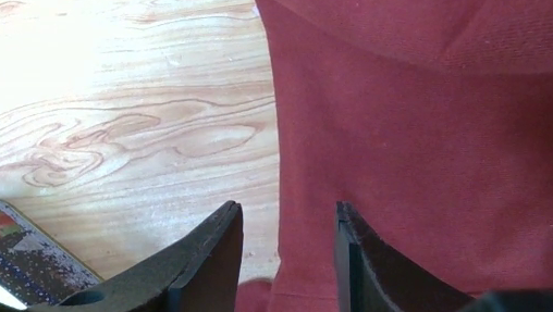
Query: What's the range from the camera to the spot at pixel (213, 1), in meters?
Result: 0.251 meters
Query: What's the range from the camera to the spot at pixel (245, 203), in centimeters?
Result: 25.4 centimeters
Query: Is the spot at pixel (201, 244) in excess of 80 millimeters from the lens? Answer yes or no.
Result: yes
